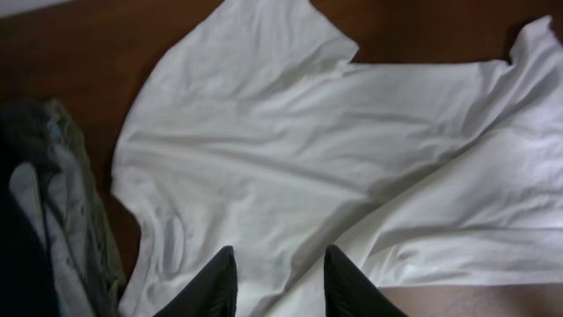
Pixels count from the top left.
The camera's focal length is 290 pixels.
The Euclidean distance from the gripper fingertips to the white cloth at [294, 150] is 27.3cm.
